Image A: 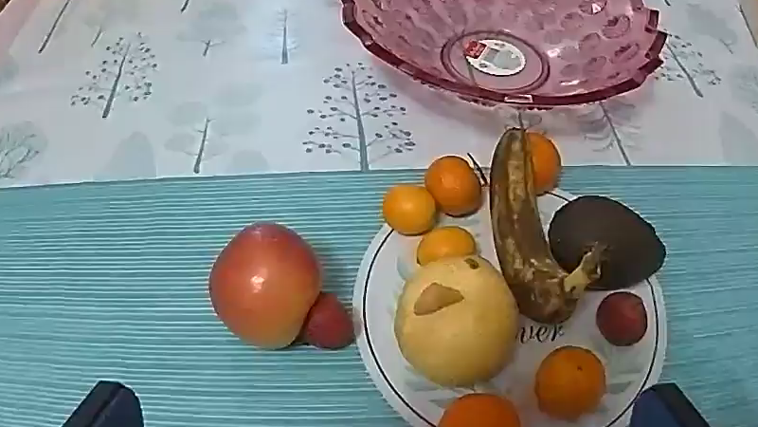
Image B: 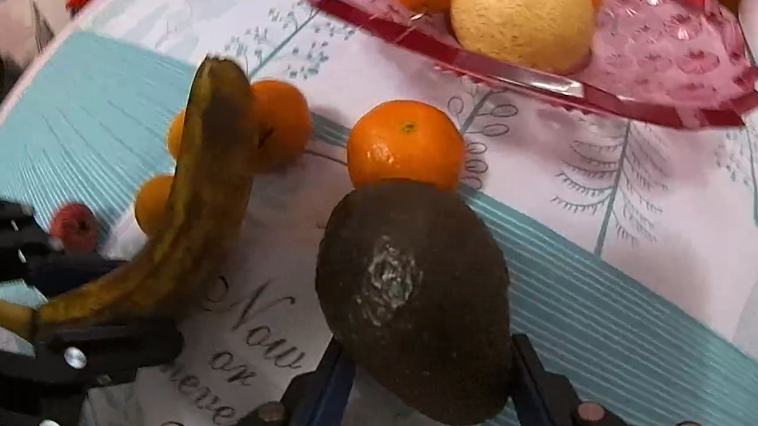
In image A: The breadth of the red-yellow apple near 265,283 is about 0.060 m.
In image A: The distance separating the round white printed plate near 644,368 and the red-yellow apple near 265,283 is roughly 0.235 m.
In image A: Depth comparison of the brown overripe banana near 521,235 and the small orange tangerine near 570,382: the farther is the brown overripe banana.
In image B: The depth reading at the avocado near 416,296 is 0.083 m.
